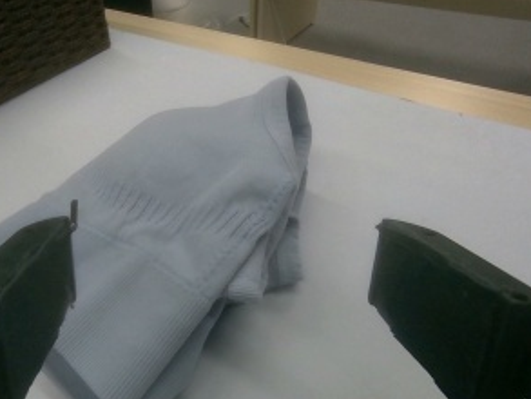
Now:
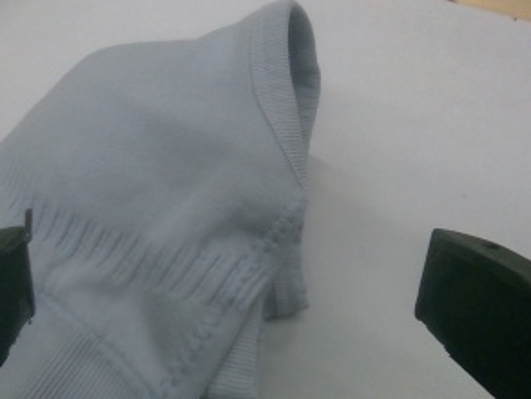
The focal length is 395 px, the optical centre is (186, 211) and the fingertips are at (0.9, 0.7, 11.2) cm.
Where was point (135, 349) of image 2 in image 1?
[179, 264]
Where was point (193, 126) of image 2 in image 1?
[221, 141]
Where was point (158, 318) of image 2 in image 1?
[193, 245]
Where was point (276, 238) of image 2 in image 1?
[275, 199]
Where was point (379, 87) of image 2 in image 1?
[360, 152]
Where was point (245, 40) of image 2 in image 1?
[259, 99]
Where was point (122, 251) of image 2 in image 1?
[173, 214]
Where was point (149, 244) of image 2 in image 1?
[191, 209]
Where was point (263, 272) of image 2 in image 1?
[267, 222]
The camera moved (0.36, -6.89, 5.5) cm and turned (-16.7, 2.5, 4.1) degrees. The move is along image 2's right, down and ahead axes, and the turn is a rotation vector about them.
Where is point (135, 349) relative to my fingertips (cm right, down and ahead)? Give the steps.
Match in image 1: (179, 264)
Lens distortion: small
With the camera's turn undone = (179, 264) rotated by (16.7, -2.5, -4.1) degrees = (161, 149)
Parallax in y = 149 - 349 = -200 px
Pixels from centre = 149 - 211 = -62 px
Depth = (focal length * move down - pixels from centre * move ahead) / parallax = (395 * (-6.89) - (-62) * 5.5) / (-200) = (-2721.55 - (-341)) / (-200) = -2380.55 / (-200) = 11.9 cm
Right of the camera = (x - centre x) * depth / focal length = (135 - 186) * 11.9 / 395 = -1.5 cm
Down from the camera = (y - centre y) * depth / focal length = (349 - 211) * 11.9 / 395 = 4.2 cm
From the fingertips = (right, down, depth) - fingertips = (-1.5, 4.2, 11.9) - (0.9, 0.7, 11.2) = (-2.4, 3.5, 0.7) cm
Between the fingers? no
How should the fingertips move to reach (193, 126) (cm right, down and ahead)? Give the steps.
Match in image 1: (221, 141)
Lens distortion: small
With the camera's turn undone = (221, 141) rotated by (16.7, -2.5, -4.1) degrees = (196, 10)
Parallax in y = 10 - 126 = -116 px
Pixels from centre = 10 - 211 = -201 px
Depth = (focal length * move down - pixels from centre * move ahead) / parallax = (395 * (-6.89) - (-201) * 5.5) / (-116) = (-2721.55 - (-1105.5)) / (-116) = -1616.05 / (-116) = 13.9 cm
Right of the camera = (x - centre x) * depth / focal length = (193 - 186) * 13.9 / 395 = 0.2 cm
Down from the camera = (y - centre y) * depth / focal length = (126 - 211) * 13.9 / 395 = -3.0 cm
From the fingertips = (right, down, depth) - fingertips = (0.2, -3.0, 13.9) - (0.9, 0.7, 11.2) = (-0.7, -3.7, 2.7) cm
Between the fingers? no
